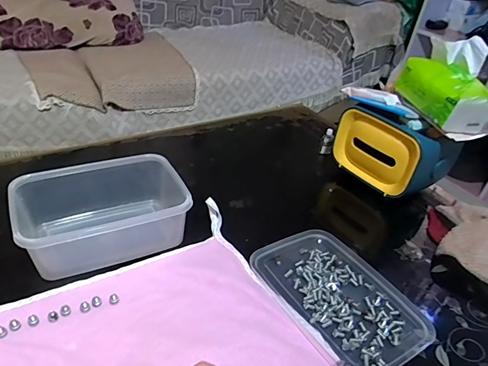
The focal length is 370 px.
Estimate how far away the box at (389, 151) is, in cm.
71.8
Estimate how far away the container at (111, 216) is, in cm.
58.0
